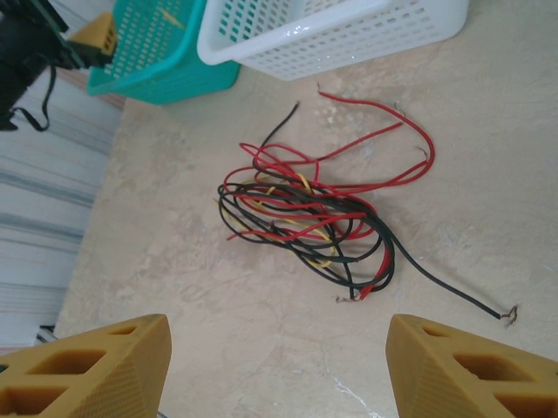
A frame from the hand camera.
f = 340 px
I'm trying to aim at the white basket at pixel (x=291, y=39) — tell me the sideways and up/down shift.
right by 0.008 m, then up by 0.069 m

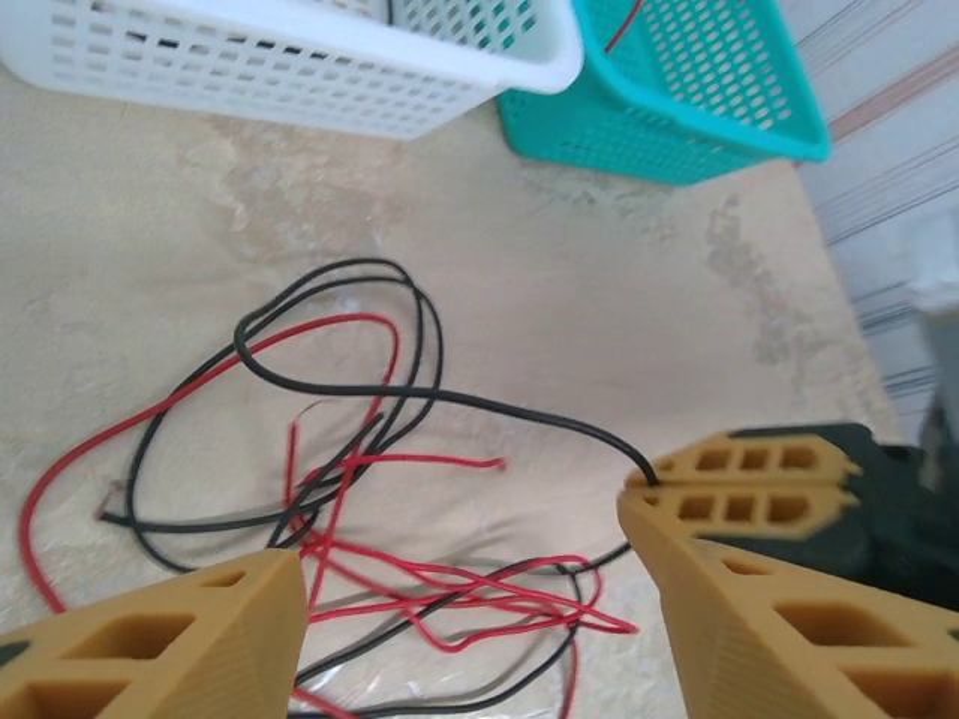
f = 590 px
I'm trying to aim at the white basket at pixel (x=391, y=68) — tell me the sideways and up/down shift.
left by 0.033 m, then up by 0.073 m

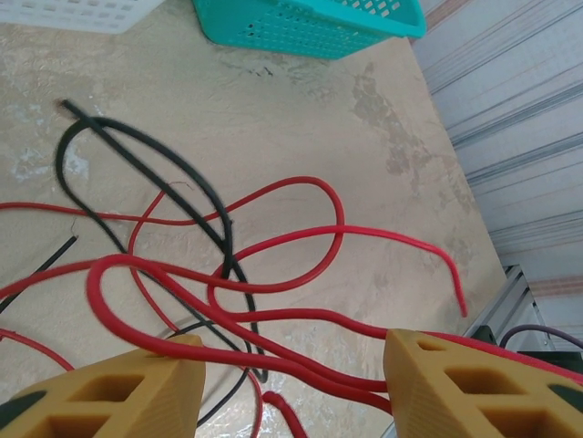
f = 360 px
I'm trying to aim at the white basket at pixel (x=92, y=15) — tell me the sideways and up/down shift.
left by 0.131 m, then up by 0.089 m

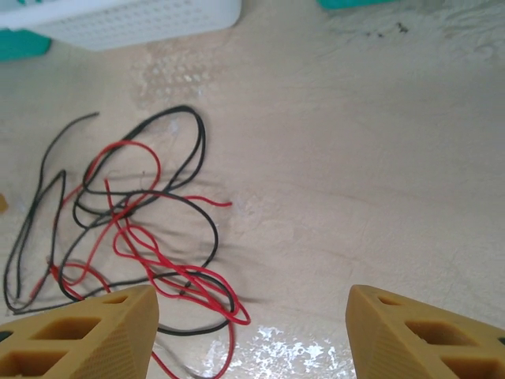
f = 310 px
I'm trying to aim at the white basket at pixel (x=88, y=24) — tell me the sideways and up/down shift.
left by 0.150 m, then up by 0.079 m

